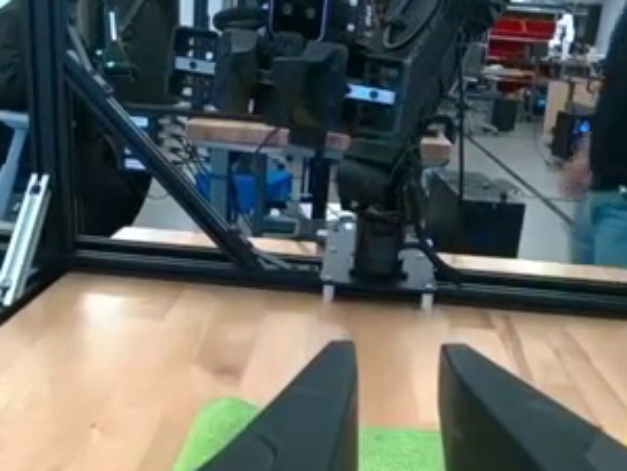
Prompt: Give me the depth of the spot at pixel (223, 92).
Response: ~51 centimeters.

Prompt: Give me the depth of the spot at pixel (584, 321).
Response: ~72 centimeters.

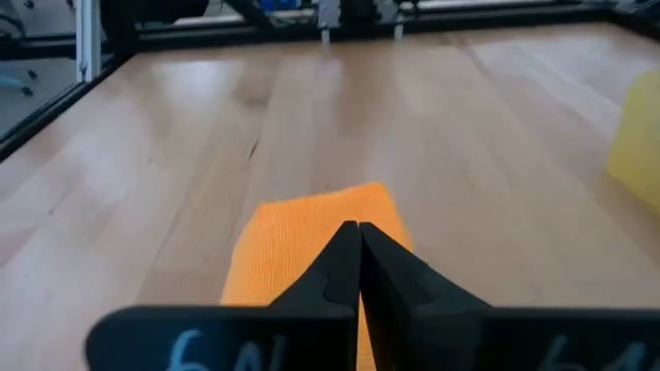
Prompt: Give me the depth of the spot at pixel (460, 235).
Response: ~20 centimeters.

Prompt: Give me the depth of the spot at pixel (493, 62).
Response: ~40 centimeters.

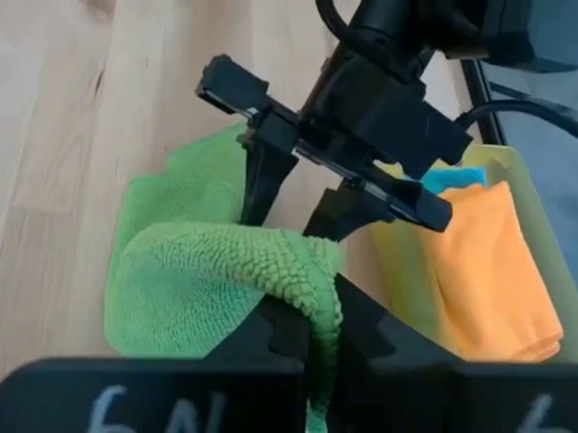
Prompt: Give me the depth of the spot at pixel (365, 106).
Response: ~20 centimeters.

Prompt: Give me the depth of the spot at pixel (43, 148).
Response: ~29 centimeters.

